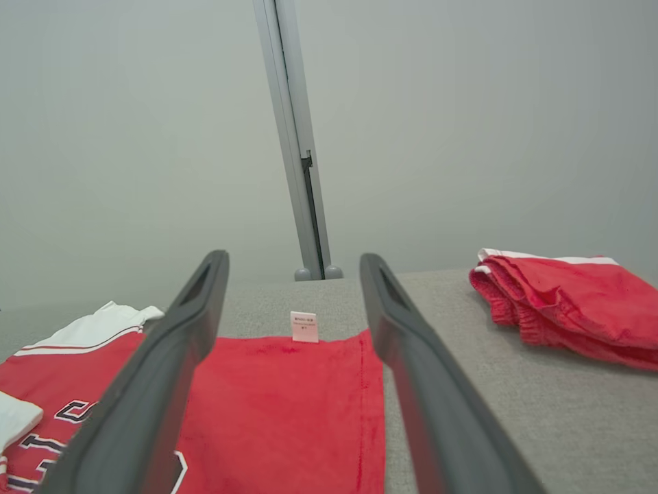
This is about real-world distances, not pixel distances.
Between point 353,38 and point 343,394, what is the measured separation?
581mm

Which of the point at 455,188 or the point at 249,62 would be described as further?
the point at 455,188

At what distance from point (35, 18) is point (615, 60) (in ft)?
3.55

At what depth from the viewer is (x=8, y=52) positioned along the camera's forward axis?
0.62m

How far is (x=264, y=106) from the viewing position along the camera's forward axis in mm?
642

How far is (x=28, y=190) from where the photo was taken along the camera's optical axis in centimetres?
74.9

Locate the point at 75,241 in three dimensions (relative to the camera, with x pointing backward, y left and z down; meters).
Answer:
(-0.797, 0.647, -0.013)

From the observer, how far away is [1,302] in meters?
0.91

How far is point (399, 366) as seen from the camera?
7.8 centimetres

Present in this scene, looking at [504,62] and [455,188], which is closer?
[504,62]

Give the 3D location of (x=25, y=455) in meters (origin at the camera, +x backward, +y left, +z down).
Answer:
(-0.235, 0.239, 0.165)

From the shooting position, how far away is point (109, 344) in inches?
14.22

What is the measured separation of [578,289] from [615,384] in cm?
7.3

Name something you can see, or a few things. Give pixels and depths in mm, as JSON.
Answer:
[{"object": "folded red garment", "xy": [588, 301], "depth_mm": 269}]

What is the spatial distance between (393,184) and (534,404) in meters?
0.50

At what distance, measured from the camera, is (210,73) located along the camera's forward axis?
62.2 centimetres

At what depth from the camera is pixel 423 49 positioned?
1.930ft

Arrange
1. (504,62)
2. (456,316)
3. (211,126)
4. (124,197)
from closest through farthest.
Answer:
(456,316) → (504,62) → (211,126) → (124,197)
